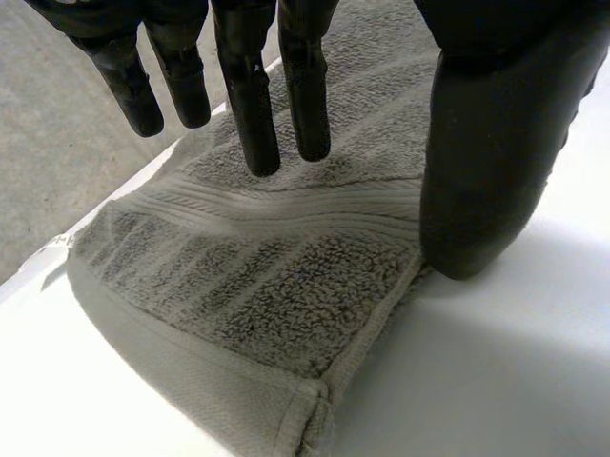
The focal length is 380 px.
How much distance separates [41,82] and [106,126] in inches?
3.70

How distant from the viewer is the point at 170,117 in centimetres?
62.5

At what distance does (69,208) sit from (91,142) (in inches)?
4.13

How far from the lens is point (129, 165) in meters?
0.59

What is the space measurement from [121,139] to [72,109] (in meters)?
0.07

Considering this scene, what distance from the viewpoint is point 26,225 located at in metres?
0.52

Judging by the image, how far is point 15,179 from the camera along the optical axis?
50.7 cm

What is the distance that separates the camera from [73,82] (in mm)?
538

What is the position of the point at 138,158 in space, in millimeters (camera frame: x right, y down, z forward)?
(-270, -118, 601)

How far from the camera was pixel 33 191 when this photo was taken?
52.1 cm

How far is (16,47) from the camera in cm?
49.5

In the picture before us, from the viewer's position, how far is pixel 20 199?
0.51 meters

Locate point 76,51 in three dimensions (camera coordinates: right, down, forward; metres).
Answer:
(-0.332, -0.261, 0.536)

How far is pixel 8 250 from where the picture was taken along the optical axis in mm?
509

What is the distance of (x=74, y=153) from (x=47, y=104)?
7.3 centimetres

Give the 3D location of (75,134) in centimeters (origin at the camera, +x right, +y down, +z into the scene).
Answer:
(-33.8, -14.3, 54.5)
